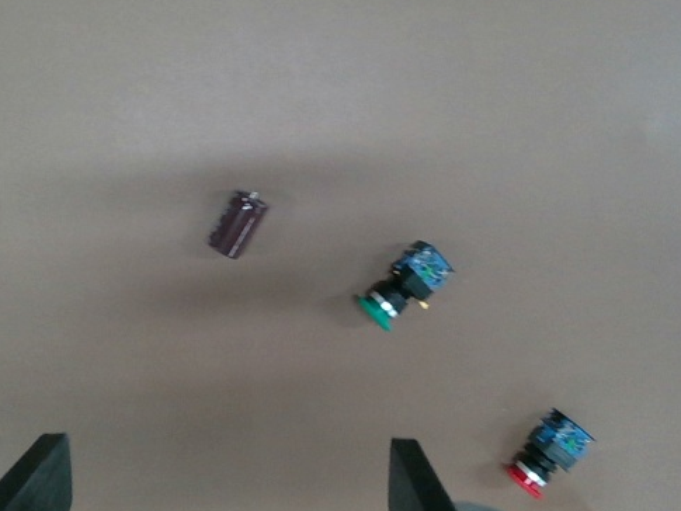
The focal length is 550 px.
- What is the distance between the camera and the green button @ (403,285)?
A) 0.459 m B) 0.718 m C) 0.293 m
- A
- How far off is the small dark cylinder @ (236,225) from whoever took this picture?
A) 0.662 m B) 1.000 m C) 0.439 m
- C
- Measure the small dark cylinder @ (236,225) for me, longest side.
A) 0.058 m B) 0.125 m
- A
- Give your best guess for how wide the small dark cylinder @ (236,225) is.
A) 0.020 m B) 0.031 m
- B
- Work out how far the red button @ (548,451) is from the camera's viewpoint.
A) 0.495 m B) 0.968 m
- A
